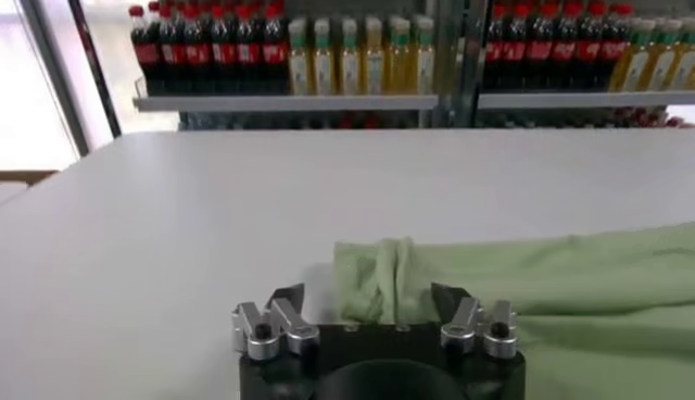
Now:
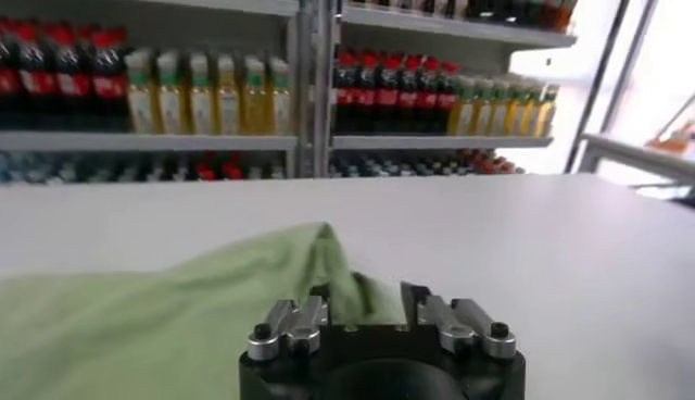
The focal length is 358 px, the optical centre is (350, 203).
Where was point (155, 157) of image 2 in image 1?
[305, 117]
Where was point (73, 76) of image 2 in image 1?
[248, 45]
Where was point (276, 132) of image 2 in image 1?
[417, 91]
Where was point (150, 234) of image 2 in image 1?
[351, 169]
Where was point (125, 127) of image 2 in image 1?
[284, 90]
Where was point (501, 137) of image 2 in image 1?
[680, 91]
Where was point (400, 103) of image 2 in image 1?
[554, 56]
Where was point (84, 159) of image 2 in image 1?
[247, 120]
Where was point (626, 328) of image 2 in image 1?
out of view
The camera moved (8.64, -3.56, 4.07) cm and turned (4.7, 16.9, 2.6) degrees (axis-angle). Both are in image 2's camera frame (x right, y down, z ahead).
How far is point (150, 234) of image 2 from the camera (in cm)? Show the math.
Same point in image 1: (351, 169)
Lens distortion: small
With the camera's turn undone = (351, 169) rotated by (-4.7, -16.9, -2.6) degrees = (242, 200)
Shift in x = 242 - 150 = 92 px
Pixels from centre = 242 - 350 = -108 px
Depth = (focal length * move right - pixels from centre * move ahead) / shift = (358 * 8.64 - (-108) * 4.07) / 92 = (3093.12 - (-439.56)) / 92 = 3532.68 / 92 = 38.4 cm
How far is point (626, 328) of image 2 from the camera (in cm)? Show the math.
Same point in image 1: out of view, so can't triangulate
Estimated depth ≈ 31.9 cm
